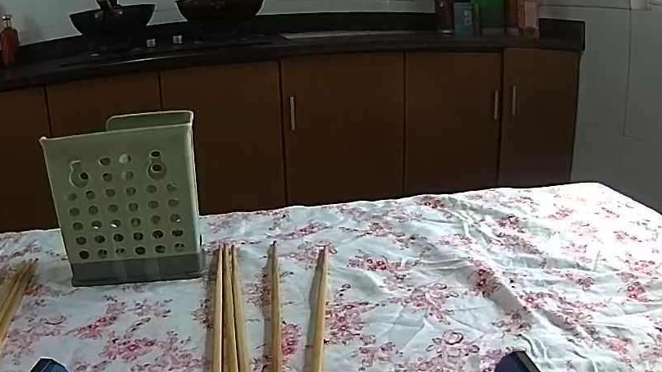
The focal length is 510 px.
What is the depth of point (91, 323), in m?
0.377
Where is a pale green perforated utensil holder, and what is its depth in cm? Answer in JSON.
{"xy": [125, 201], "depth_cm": 41.1}
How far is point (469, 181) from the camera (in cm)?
172.2
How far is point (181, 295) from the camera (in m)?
0.420
